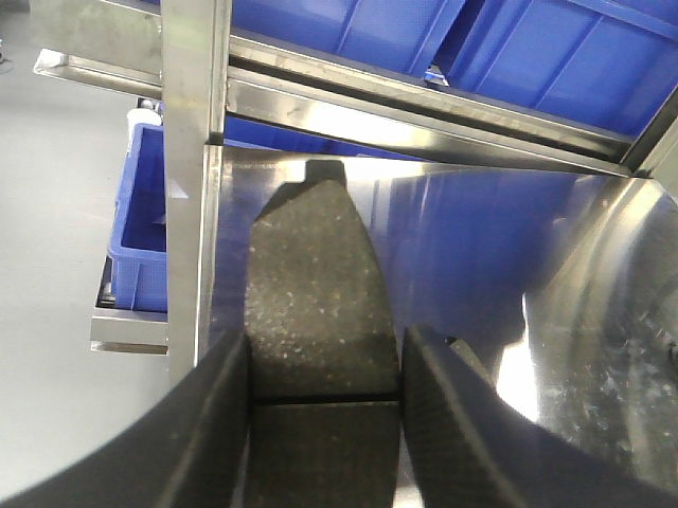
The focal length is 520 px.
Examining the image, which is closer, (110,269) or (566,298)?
(566,298)

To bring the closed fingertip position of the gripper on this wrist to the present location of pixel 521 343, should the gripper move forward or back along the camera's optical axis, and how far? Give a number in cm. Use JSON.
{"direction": "forward", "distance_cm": 34.0}

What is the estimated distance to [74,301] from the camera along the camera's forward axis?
132.2 centimetres

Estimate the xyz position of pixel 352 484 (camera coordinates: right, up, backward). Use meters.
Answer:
(0.005, -0.053, -0.110)

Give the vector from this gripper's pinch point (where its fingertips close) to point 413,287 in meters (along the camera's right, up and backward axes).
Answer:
(0.079, -0.022, -0.362)

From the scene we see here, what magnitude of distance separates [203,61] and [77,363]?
3.120 ft

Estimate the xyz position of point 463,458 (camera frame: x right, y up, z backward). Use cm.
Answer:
(1.9, -3.3, -7.6)

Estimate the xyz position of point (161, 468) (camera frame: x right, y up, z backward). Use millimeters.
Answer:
(-21, -30, -66)

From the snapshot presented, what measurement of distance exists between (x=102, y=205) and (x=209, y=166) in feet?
3.831

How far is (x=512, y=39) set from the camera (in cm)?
65.8

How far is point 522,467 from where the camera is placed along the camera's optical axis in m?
0.066

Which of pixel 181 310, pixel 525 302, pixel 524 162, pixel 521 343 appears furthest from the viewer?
pixel 181 310

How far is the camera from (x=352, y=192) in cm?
56.6

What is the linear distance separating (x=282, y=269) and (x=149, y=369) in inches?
48.41

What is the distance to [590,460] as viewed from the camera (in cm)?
6.9

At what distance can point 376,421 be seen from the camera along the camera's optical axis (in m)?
0.109

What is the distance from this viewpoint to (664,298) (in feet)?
1.794

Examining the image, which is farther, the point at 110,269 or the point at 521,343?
the point at 110,269

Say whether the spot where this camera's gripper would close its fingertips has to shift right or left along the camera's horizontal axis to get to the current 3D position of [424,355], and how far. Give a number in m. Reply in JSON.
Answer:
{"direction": "right", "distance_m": 0.018}

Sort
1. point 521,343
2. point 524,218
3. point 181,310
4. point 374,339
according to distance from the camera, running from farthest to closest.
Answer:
point 181,310 > point 524,218 > point 521,343 > point 374,339

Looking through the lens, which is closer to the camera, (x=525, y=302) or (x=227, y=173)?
(x=525, y=302)

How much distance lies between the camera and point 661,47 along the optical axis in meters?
0.683

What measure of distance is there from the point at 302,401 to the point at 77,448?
3.839 feet

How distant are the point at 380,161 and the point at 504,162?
0.180 m

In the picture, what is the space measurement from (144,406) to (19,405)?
0.828ft

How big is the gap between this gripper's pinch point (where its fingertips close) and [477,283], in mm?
410

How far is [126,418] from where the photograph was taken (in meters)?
1.143
